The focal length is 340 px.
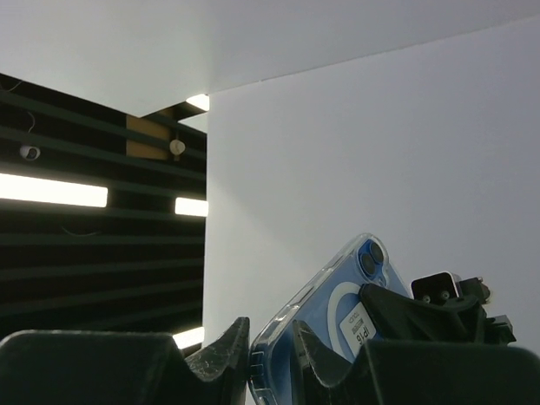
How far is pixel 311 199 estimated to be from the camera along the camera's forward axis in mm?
678

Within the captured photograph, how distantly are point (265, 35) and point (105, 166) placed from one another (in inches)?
60.67

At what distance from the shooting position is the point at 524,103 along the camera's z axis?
0.505 m

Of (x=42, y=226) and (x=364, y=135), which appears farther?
(x=42, y=226)

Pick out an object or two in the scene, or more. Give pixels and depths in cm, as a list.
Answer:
- cased phone (342,304): 19.0 cm

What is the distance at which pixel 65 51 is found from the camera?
58.4 cm

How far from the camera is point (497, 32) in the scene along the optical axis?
518 mm

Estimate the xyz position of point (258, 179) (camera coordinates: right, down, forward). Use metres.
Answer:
(-0.025, -0.049, 0.737)

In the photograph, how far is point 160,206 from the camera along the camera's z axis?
2.224 m

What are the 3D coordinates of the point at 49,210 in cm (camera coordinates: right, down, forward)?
(-109.0, 3.9, 168.0)

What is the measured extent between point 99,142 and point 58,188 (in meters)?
0.303

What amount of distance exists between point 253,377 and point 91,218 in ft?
6.573

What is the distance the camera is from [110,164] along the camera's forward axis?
1833 mm

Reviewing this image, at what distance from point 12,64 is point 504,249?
91.3cm

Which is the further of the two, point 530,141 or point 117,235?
point 117,235

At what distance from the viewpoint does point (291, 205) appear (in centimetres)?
70.0

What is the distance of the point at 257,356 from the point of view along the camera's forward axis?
11.8 centimetres

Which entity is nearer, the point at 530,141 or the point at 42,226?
the point at 530,141
